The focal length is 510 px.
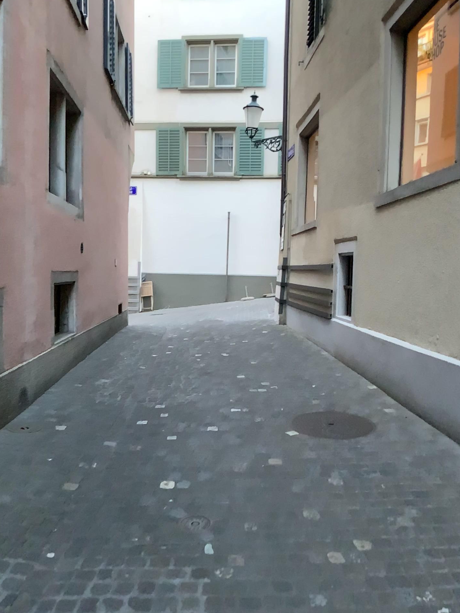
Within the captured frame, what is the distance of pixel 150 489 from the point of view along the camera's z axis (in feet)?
10.3

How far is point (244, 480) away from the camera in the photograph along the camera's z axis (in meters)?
3.28

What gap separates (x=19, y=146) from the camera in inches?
168

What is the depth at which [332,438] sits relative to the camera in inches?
156

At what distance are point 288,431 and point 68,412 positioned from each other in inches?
76.4

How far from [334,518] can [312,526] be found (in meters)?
0.15

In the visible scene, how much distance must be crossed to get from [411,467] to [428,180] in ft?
8.13

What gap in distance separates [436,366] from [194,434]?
210 cm

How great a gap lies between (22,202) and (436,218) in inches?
138

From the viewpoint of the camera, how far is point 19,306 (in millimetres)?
4291

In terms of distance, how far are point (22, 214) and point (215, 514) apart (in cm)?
289

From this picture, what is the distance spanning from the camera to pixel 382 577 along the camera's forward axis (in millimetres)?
2301

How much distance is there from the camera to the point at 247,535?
264 cm

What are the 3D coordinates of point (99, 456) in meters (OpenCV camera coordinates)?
(-0.92, 1.06, 3.65)

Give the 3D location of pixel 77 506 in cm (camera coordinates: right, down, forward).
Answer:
(-86, 113, 292)

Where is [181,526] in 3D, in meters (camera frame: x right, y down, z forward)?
(-0.25, 1.16, 2.74)

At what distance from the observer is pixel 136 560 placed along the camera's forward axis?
7.97 feet

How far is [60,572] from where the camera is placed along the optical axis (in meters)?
2.33
